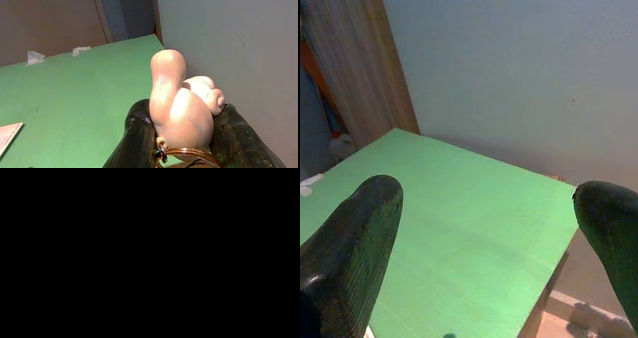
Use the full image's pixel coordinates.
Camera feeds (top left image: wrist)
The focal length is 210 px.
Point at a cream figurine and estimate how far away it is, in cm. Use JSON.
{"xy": [180, 103], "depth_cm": 7.8}
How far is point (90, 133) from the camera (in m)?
0.311
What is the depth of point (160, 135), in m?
0.079
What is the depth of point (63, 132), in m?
0.322
